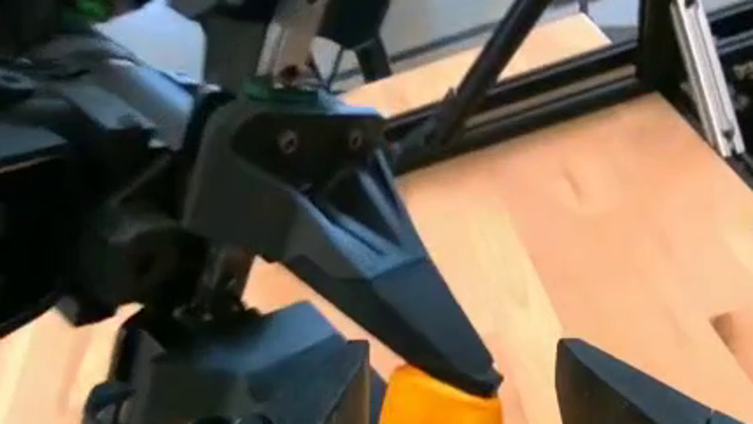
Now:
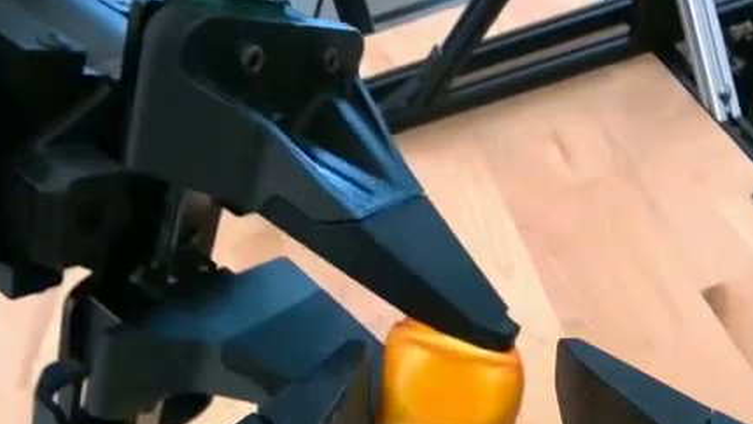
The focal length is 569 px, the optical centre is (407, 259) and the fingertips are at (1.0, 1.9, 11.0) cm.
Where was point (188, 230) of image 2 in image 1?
[225, 275]
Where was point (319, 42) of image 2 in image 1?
[346, 127]
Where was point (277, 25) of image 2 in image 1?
[312, 115]
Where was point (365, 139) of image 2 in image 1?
[380, 207]
